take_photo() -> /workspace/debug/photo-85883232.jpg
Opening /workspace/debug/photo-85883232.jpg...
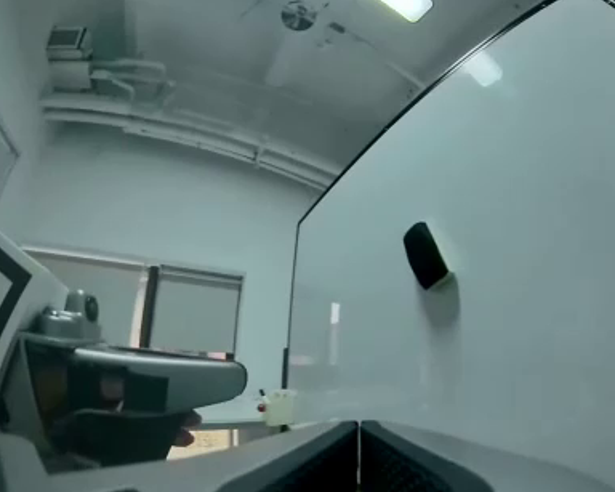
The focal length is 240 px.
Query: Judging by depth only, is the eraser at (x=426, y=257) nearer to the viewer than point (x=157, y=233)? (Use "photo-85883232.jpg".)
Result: yes
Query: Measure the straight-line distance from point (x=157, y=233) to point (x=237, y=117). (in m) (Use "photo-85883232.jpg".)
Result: roughly 1.28 meters
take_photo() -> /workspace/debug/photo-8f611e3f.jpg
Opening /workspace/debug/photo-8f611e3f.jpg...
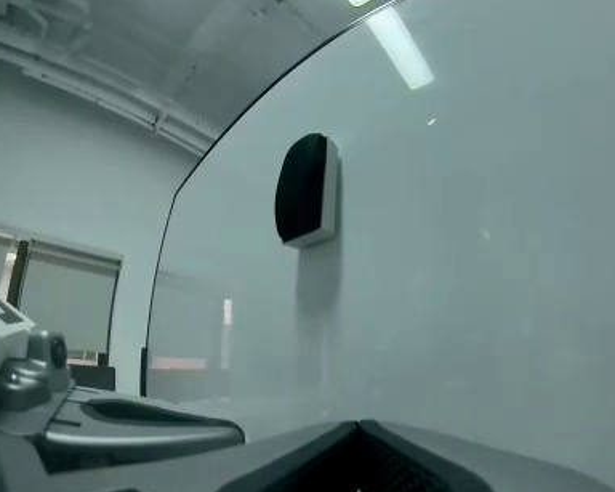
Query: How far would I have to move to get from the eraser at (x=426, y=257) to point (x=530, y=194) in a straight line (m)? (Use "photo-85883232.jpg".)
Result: Straight line: 0.17 meters.
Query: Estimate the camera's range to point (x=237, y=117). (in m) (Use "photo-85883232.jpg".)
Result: I'd say 2.31 meters.
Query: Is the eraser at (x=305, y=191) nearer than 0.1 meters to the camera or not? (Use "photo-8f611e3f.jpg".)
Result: no
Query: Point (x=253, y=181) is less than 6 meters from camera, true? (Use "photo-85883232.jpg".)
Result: yes
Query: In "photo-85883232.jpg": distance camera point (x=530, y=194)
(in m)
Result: Approximately 0.23 meters.
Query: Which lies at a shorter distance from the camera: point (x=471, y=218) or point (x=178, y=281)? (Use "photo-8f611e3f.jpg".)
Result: Point (x=471, y=218) is nearer the lens.
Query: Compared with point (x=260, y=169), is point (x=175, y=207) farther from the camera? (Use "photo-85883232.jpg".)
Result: no
